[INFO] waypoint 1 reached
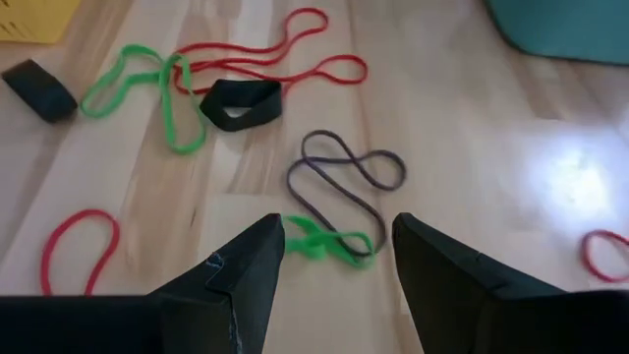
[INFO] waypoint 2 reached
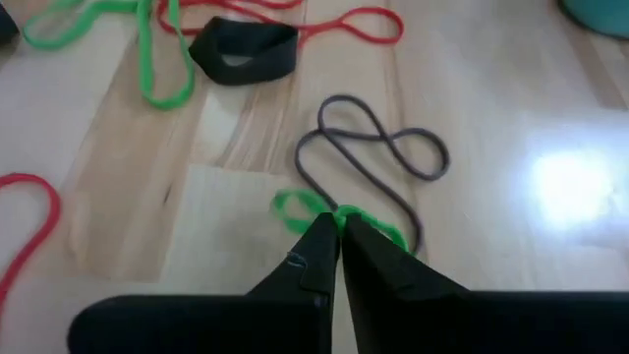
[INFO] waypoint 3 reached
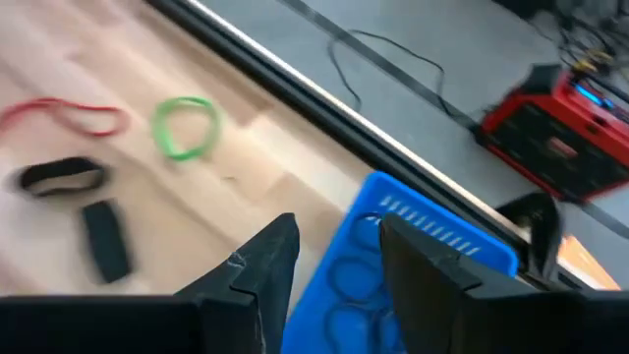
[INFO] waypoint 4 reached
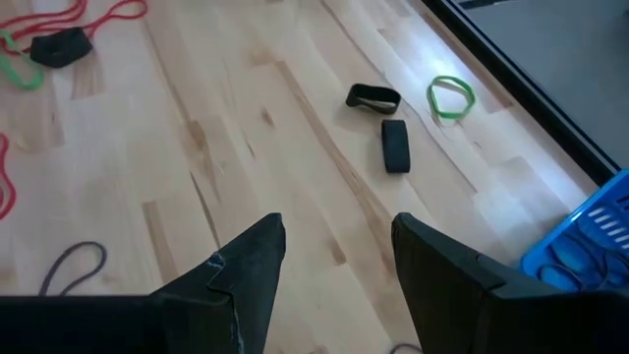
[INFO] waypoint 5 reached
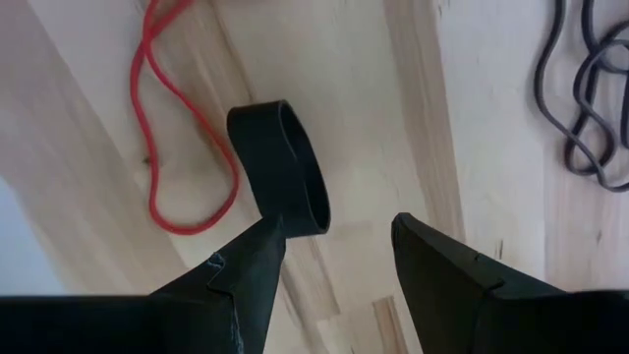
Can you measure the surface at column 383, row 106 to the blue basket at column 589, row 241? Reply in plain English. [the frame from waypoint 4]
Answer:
The Euclidean distance from the surface at column 383, row 106 to the blue basket at column 589, row 241 measures 8.7 in.
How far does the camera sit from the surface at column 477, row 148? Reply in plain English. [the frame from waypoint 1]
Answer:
The surface at column 477, row 148 appears at a camera distance of 8.9 in.
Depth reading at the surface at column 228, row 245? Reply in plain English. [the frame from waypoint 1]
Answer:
Along the camera's viewing axis, the surface at column 228, row 245 is 3.1 in out.
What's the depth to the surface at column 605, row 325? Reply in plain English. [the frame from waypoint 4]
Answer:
The image puts the surface at column 605, row 325 at a depth of 1.5 in.
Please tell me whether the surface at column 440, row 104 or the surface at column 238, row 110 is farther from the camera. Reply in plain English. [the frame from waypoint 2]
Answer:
For the surface at column 440, row 104 versus the surface at column 238, row 110, the deeper object is the surface at column 440, row 104.
